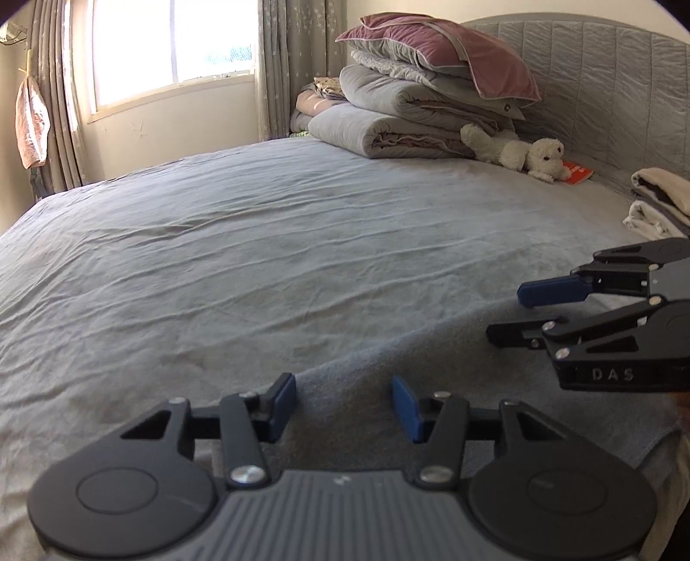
- How far are the spot at <414, 203> and the spot at <231, 164> from each other (centimetres)? Number only.
= 66.7
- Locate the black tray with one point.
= Not in view.
- Locate the bed with one point.
= <259, 242>
